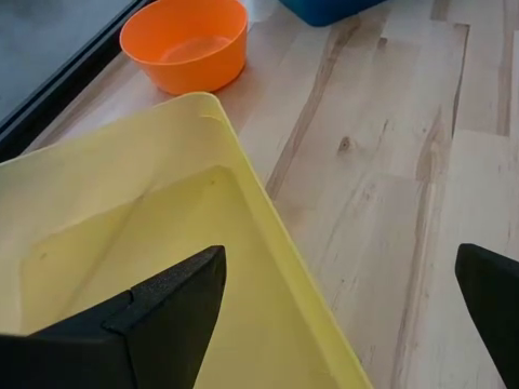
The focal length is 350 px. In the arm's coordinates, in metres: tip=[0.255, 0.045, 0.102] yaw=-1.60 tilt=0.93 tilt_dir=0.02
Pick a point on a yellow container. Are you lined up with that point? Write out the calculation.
Yellow container: at (94, 211)
Where the gripper would land if it went straight down: (341, 339)
Error right in the image: about -0.185 m
Error up in the image: about 0.094 m
Image right, in the arm's axes = (cos(yaw), sin(yaw)) = (cos(-1.60), sin(-1.60)) = (-0.029, -1.000)
Image up, in the arm's axes = (-sin(yaw), cos(yaw)) = (1.000, -0.029)
Move = error right * image right + error up * image up = -0.185 * (-0.029, -1.000) + 0.094 * (1.000, -0.029) = (0.099, 0.182) m
Goal = tip + move = (0.255, 0.045) + (0.099, 0.182) = (0.354, 0.227) m
Length of the move = sqrt(0.099^2 + 0.182^2) = 0.207 m
Lined up (within 0.02 m)? 0.207 >= 0.02, so no
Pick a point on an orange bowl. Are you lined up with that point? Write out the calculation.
Orange bowl: at (183, 37)
Where the gripper would land if it went straight down: (341, 339)
Error right in the image: about -0.154 m
Error up in the image: about 0.304 m
Image right, in the arm's axes = (cos(yaw), sin(yaw)) = (cos(-1.60), sin(-1.60)) = (-0.029, -1.000)
Image up, in the arm's axes = (-sin(yaw), cos(yaw)) = (1.000, -0.029)
Move = error right * image right + error up * image up = -0.154 * (-0.029, -1.000) + 0.304 * (1.000, -0.029) = (0.308, 0.145) m
Goal = tip + move = (0.255, 0.045) + (0.308, 0.145) = (0.563, 0.190) m
Length of the move = sqrt(0.308^2 + 0.145^2) = 0.340 m
Lined up (within 0.02 m)? 0.340 >= 0.02, so no
